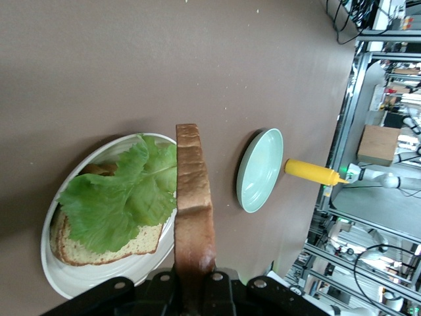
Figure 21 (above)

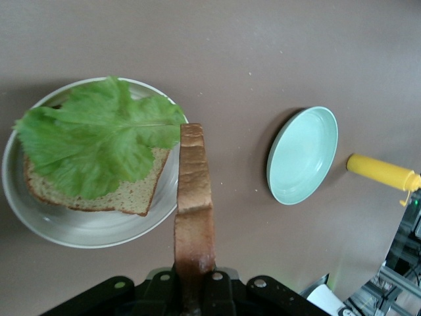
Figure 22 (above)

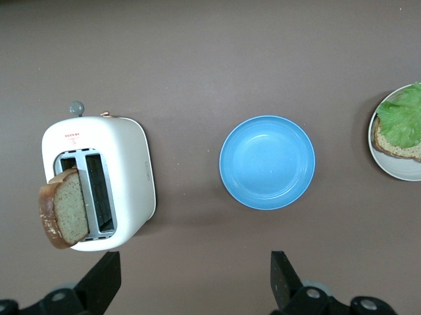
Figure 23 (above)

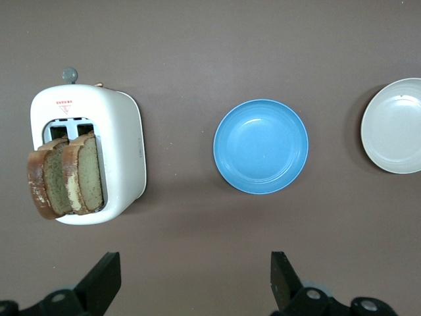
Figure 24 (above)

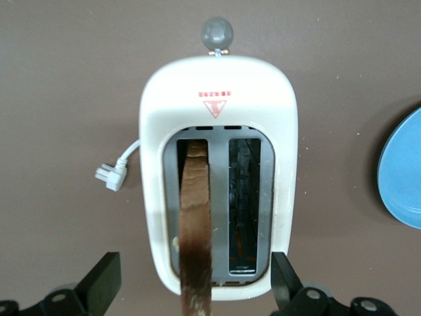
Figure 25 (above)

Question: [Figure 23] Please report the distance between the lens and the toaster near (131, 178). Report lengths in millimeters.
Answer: Looks like 433 mm.

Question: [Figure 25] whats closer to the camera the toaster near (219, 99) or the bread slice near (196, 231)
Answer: Pretty sure it's the bread slice.

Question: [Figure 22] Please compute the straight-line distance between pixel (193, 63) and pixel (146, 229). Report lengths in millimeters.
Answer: Estimated: 227 mm.

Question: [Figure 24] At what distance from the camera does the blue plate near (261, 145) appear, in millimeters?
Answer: It's roughly 547 mm from the lens.

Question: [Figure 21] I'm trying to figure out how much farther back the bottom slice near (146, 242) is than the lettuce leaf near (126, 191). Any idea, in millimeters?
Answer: Just about 64 mm.

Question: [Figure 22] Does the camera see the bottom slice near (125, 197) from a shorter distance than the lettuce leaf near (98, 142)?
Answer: No

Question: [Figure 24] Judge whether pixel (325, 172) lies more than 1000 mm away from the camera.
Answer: No

